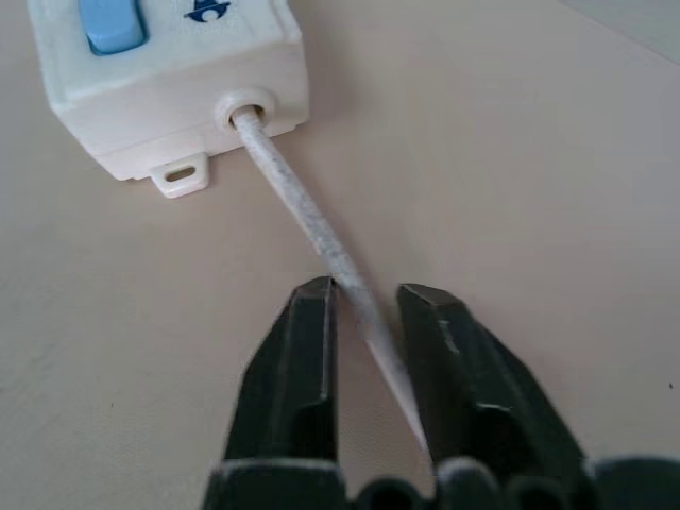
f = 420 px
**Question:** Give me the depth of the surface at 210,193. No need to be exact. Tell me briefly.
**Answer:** Approximately 12 centimeters.

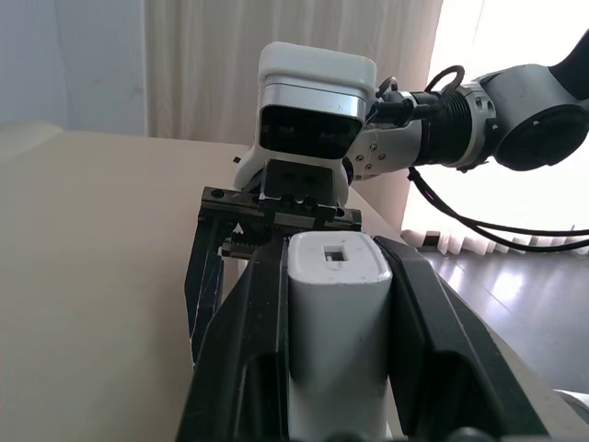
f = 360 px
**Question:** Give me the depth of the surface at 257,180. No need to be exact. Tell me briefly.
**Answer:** Approximately 19 centimeters.

